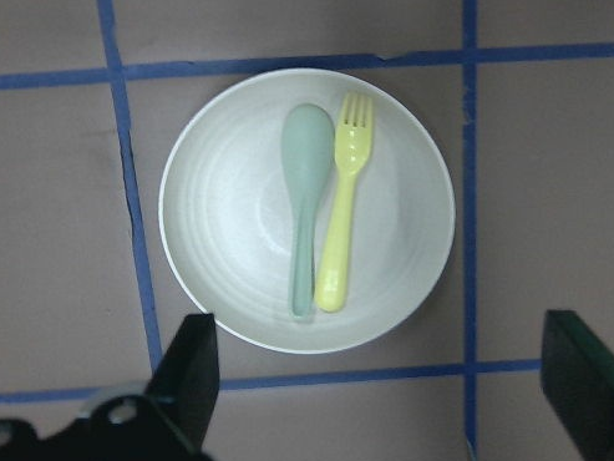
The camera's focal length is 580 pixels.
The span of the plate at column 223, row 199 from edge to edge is 20.8 centimeters.
